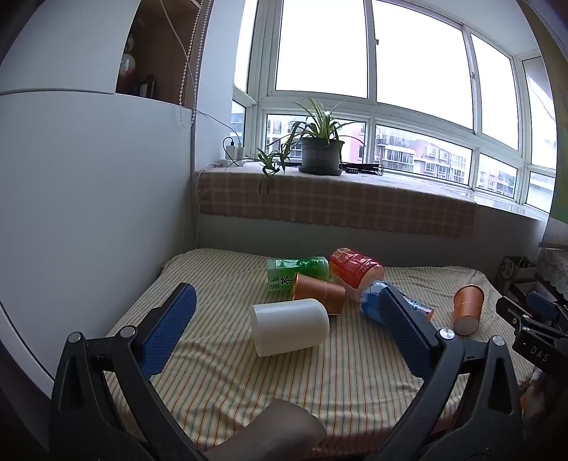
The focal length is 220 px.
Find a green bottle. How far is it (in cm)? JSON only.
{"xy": [283, 271], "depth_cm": 38.9}
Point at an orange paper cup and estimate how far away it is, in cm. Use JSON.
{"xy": [328, 293], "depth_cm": 32.7}
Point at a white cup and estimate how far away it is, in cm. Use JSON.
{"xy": [288, 325], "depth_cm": 24.6}
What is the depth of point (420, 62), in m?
0.983
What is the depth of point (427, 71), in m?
0.995
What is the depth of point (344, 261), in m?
0.393
